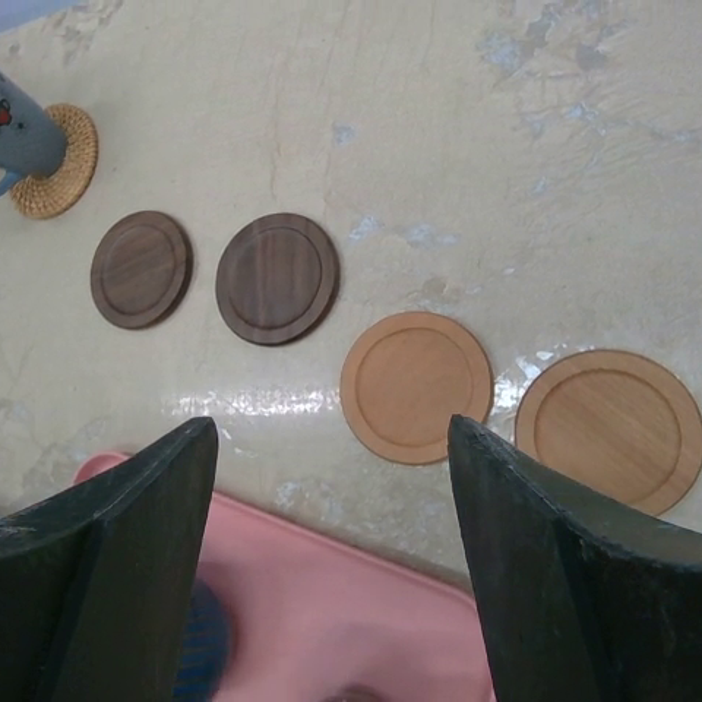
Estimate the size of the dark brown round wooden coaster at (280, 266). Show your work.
True size ~ 8.8 cm
Edges: (277, 214), (277, 344)
Apparent size = 344 - 214 = 130 px
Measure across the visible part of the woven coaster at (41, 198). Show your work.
True size ~ 9.6 cm
Edges: (36, 219), (83, 111)
Apparent size = sqrt((83 - 36)**2 + (219 - 111)**2) = 118 px
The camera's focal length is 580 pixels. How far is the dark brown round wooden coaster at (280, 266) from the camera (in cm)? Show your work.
Depth = focal length * true size / apparent size = 580 * 8.8 / 130 = 39.3 cm
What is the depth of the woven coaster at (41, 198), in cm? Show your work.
Depth = focal length * true size / apparent size = 580 * 9.6 / 118 = 47.2 cm
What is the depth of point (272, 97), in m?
0.409
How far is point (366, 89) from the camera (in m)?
0.382
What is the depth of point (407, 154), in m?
0.365
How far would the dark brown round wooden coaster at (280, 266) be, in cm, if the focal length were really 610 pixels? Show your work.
Depth = focal length * true size / apparent size = 610 * 8.8 / 130 = 41.3 cm
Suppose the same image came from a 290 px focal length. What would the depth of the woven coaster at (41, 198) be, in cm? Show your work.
Depth = focal length * true size / apparent size = 290 * 9.6 / 118 = 23.6 cm
